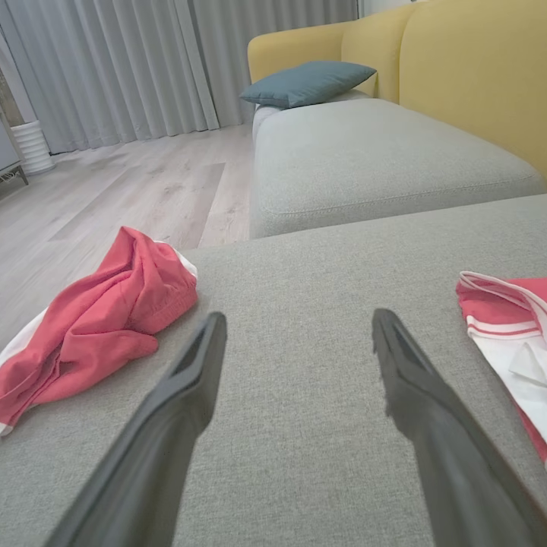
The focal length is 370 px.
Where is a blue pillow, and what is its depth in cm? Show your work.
Pixel: (302, 86)
Edges: (244, 100), (371, 68)
Size in the image = √((371 − 244)² + (100 − 68)²) = 131 px
Real size ≈ 61.7 cm
Distance from the camera = focal length × real size / size in the image = 370 × 61.7 / 131 = 174.3 cm
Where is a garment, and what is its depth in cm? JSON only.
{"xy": [103, 317], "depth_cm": 28.9}
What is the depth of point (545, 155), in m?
0.725
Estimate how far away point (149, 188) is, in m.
2.124
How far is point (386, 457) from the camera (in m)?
0.219
